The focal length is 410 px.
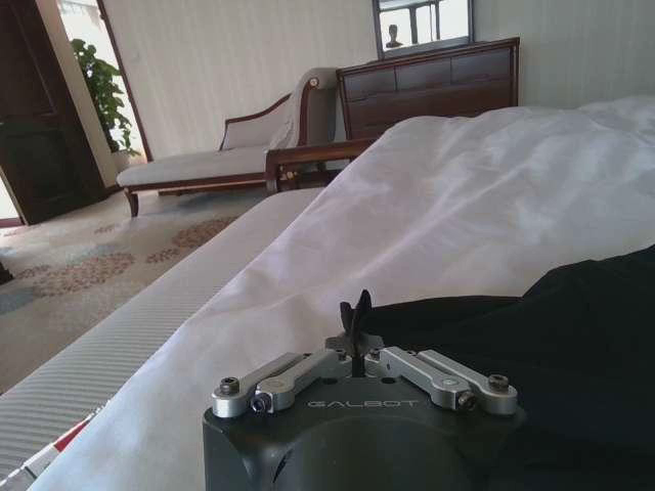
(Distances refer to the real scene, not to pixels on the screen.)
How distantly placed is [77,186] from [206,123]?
1.620 metres

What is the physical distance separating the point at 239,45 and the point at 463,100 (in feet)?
6.270

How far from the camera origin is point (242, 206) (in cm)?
316.2

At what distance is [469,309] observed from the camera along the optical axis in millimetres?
248

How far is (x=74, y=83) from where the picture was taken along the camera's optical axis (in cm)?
412.1

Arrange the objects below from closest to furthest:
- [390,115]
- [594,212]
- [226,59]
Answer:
[594,212], [390,115], [226,59]

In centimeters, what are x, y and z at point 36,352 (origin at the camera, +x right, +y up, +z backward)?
(-115.8, -40.1, -158.0)

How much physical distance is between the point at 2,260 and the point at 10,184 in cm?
108.8

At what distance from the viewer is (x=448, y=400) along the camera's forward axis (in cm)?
12.7

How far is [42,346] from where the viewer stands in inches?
63.64

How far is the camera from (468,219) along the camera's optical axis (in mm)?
422

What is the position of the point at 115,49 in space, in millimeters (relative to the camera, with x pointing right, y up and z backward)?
(-1947, 1833, -3635)

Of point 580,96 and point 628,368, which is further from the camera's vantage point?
point 580,96

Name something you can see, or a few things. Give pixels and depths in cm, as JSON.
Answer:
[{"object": "black cloth", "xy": [552, 339], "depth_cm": 21.2}]

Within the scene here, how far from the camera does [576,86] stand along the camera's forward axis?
284.3 cm

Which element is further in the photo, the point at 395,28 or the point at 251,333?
the point at 395,28

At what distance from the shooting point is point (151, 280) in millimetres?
2073

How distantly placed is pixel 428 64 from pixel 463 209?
2.499 m
